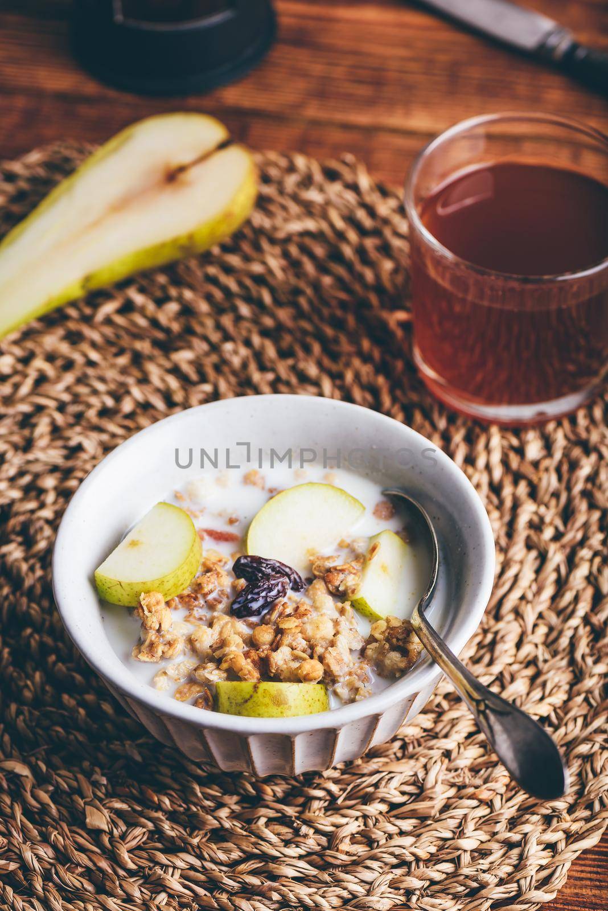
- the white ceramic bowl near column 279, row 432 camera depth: 19.3 inches
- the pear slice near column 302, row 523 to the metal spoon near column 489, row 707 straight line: 3.7 inches
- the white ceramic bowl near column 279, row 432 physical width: 5.5 inches
